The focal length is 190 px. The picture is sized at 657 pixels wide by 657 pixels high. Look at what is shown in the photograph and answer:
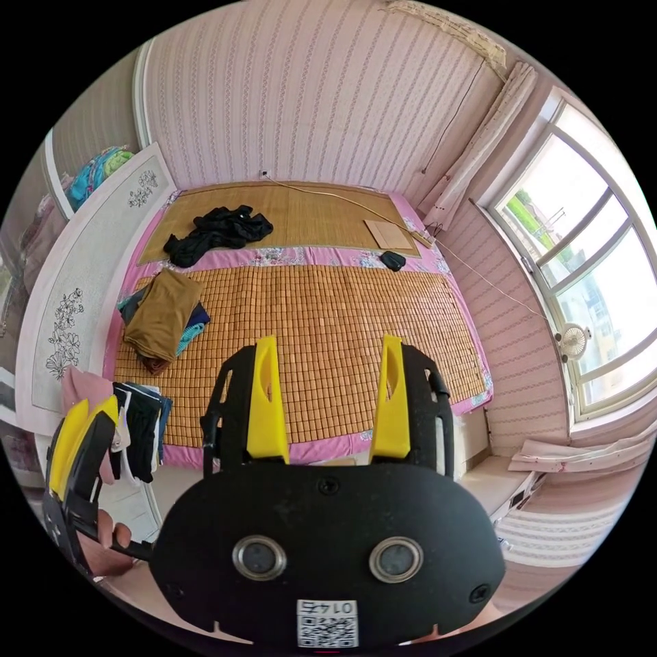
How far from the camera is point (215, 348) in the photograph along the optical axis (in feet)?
2.183

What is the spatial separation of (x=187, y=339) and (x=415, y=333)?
3.211 feet

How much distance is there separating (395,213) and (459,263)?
0.821 metres

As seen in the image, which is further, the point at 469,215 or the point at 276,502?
the point at 469,215

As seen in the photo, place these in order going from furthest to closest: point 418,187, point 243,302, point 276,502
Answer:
point 418,187 > point 243,302 > point 276,502

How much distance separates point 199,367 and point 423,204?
2256mm

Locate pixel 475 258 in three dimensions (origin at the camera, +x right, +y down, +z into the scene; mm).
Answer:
(1311, -700, 1335)

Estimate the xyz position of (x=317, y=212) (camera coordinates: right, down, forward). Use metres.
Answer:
(-0.073, -0.791, 1.075)

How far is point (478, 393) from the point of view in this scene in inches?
33.50

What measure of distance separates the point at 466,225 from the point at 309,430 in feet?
6.725

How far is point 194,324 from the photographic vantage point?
0.597 meters

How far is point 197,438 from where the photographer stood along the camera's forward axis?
530mm

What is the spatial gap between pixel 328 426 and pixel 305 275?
0.656 metres

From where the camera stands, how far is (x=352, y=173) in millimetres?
1236

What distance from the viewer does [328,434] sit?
2.101 feet

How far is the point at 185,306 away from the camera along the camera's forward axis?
0.528 m

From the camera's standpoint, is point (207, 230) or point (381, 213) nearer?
point (207, 230)

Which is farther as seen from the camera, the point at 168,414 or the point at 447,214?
the point at 447,214

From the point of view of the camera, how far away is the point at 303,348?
2.431 ft

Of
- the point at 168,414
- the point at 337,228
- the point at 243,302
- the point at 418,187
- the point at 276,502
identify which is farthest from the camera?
the point at 418,187

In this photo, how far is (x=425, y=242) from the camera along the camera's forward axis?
46.09 inches

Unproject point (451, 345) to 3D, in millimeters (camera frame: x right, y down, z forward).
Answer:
(656, 45, 912)

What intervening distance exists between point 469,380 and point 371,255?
884mm
